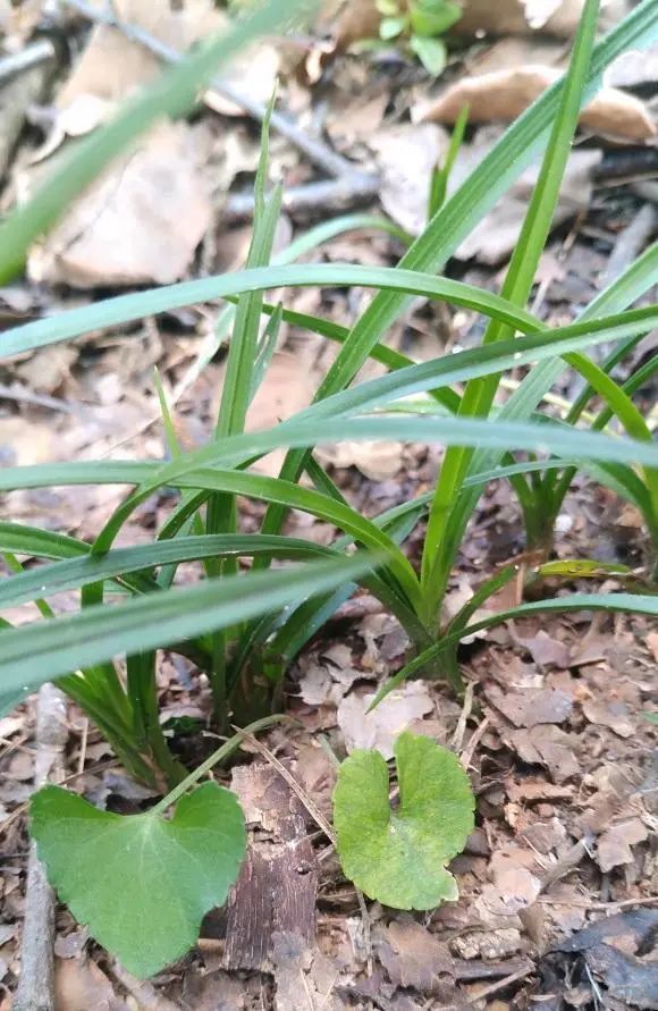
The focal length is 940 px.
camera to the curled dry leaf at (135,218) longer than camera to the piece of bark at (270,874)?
Yes.

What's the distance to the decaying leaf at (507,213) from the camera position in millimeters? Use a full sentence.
The z-distance from the camera to the decaying leaf at (507,213) is 303 mm.

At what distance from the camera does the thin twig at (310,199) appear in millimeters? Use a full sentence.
From the viewpoint of this photo, the thin twig at (310,199) is 329 mm away.

